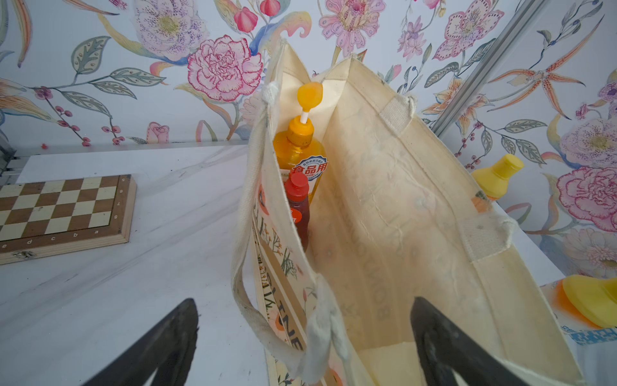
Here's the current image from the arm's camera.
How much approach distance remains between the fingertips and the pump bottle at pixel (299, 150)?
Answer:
211 mm in the pointing direction.
